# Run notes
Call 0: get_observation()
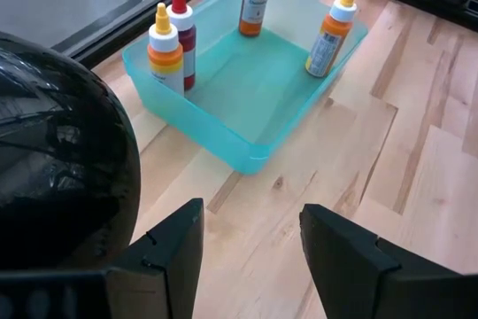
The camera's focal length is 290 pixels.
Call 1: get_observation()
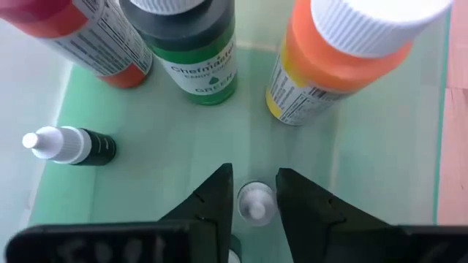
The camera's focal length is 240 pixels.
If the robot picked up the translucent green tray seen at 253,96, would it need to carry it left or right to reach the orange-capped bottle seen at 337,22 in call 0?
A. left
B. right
B
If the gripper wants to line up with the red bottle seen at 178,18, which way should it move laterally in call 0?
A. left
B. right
A
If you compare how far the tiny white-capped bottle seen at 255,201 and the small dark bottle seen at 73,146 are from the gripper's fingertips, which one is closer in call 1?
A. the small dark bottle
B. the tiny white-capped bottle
B
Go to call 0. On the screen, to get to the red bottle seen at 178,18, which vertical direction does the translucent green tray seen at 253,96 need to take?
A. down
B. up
B
